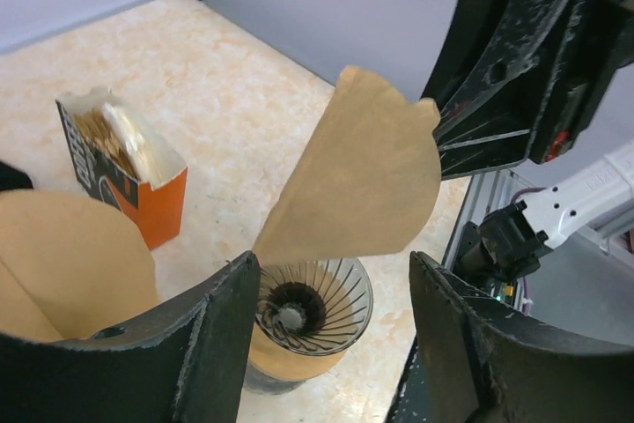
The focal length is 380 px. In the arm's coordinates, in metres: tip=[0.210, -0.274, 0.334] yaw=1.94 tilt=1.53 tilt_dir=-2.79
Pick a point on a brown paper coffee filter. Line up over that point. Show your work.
Brown paper coffee filter: at (354, 206)
Going straight down, the gripper lands at: (240, 413)
Error right in the picture ≈ 0.016 m
Error up in the picture ≈ 0.042 m
Picture right, in the arm's axes = (cos(yaw), sin(yaw)) = (cos(1.94), sin(1.94)) = (-0.361, 0.933)
Picture up, in the arm's axes = (-sin(yaw), cos(yaw)) = (-0.933, -0.361)
Move = error right * picture right + error up * picture up = 0.016 * (-0.361, 0.933) + 0.042 * (-0.933, -0.361) = (-0.045, 0.000) m
New position = tip + move = (0.210, -0.274) + (-0.045, 0.000) = (0.165, -0.274) m
Length of the move = sqrt((-0.045)^2 + 0.000^2) = 0.045 m
Lined up to begin with (within 0.02 m)? 0.045 >= 0.02, so no
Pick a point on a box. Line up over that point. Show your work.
Box: at (150, 203)
Going straight down, the gripper lands at: (240, 413)
Error right in the picture ≈ -0.126 m
Error up in the picture ≈ 0.163 m
Picture right, in the arm's axes = (cos(yaw), sin(yaw)) = (cos(1.94), sin(1.94)) = (-0.361, 0.933)
Picture up, in the arm's axes = (-sin(yaw), cos(yaw)) = (-0.933, -0.361)
Move = error right * picture right + error up * picture up = -0.126 * (-0.361, 0.933) + 0.163 * (-0.933, -0.361) = (-0.107, -0.176) m
New position = tip + move = (0.210, -0.274) + (-0.107, -0.176) = (0.103, -0.450) m
Length of the move = sqrt((-0.107)^2 + (-0.176)^2) = 0.206 m
Lined up to begin with (within 0.02 m)? 0.206 >= 0.02, so no
